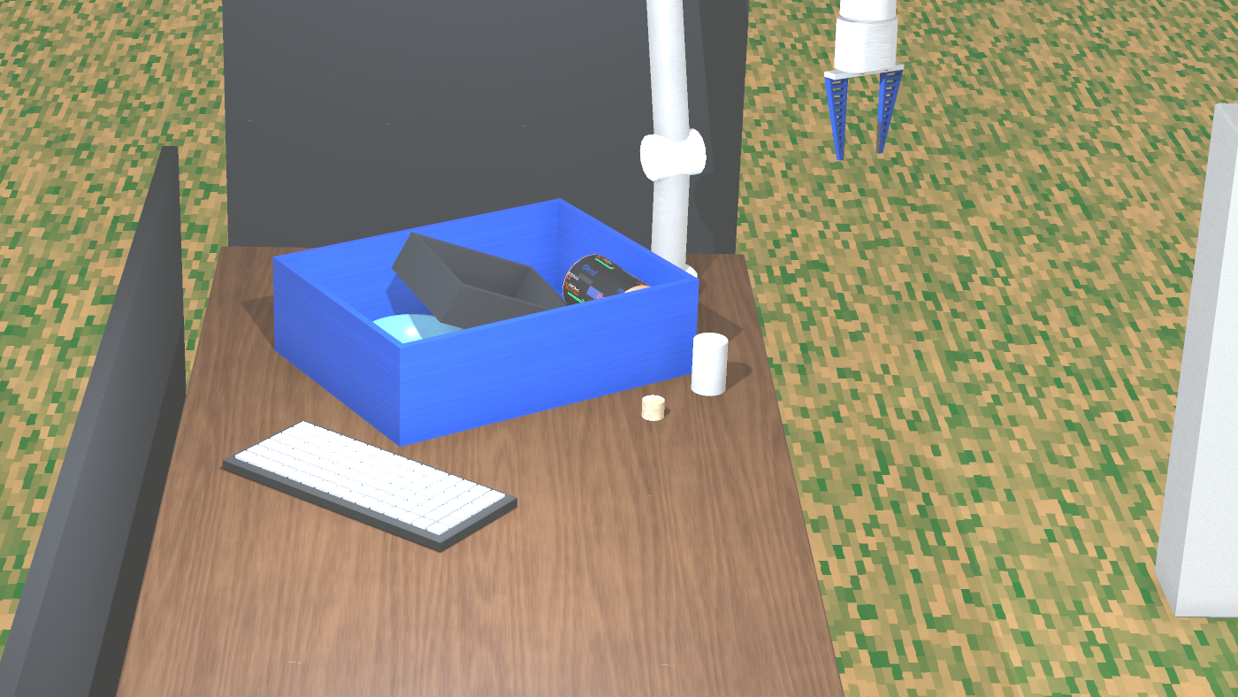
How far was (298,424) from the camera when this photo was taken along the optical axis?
3047mm

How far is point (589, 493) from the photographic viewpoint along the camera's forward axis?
116.34 inches

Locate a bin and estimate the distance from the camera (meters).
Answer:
[460, 265], 3.273 meters

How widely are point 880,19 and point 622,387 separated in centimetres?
55.6

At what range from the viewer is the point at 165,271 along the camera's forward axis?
11.124 ft

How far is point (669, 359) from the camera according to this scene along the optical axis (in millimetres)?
3220

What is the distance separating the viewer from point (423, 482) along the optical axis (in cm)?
292.7

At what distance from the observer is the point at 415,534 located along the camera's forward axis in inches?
111.51

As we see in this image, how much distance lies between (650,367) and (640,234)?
624 millimetres

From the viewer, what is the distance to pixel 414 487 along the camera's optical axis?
114.76 inches

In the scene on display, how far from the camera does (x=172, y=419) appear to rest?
349.5cm

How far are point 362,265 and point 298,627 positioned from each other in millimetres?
716

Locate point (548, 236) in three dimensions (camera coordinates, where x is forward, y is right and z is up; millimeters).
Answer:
(3426, -88, 140)

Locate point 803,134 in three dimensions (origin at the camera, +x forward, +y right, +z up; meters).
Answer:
(6.220, 0.418, 0.486)

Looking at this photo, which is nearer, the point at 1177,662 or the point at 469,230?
the point at 469,230

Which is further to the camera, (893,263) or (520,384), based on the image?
(893,263)

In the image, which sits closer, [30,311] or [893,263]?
[30,311]

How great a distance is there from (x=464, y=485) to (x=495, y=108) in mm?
925
